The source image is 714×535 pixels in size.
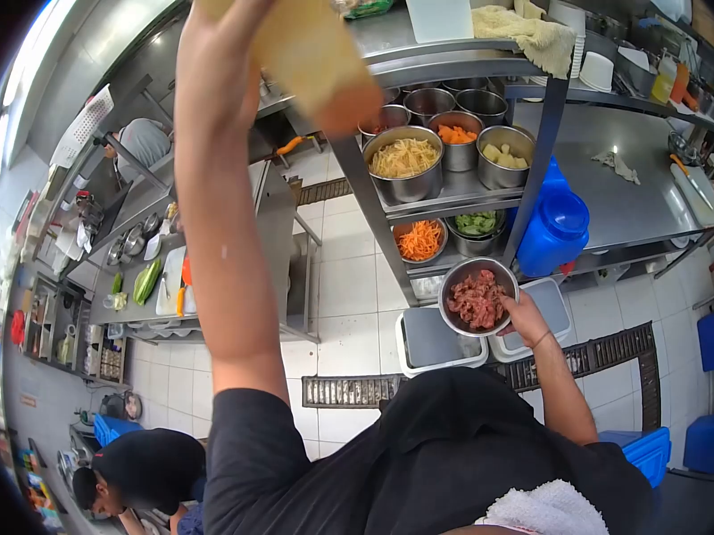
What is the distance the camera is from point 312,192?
2.27 metres

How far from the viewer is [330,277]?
185.3 centimetres

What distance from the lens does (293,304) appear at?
1585 millimetres

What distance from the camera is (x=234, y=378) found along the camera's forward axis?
264 millimetres

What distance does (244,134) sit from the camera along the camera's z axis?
0.18 meters

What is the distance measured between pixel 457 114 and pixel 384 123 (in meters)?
0.18

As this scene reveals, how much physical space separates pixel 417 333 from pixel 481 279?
1.193 feet

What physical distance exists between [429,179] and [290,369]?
1.56 metres

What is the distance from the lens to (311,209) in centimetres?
212.4

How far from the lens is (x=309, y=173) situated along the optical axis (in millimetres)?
2393

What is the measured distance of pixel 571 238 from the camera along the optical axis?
474 mm

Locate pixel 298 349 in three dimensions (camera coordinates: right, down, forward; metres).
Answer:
(-0.403, 0.552, 1.778)

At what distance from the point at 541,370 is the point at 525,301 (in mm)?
142

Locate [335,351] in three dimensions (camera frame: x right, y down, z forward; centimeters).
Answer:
(-13.6, 51.4, 161.9)

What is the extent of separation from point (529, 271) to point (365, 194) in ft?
1.64

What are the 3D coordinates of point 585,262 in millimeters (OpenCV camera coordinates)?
(1052, -27, 947)

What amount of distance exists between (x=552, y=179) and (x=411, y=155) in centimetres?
35.4

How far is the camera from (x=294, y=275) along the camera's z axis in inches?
65.62
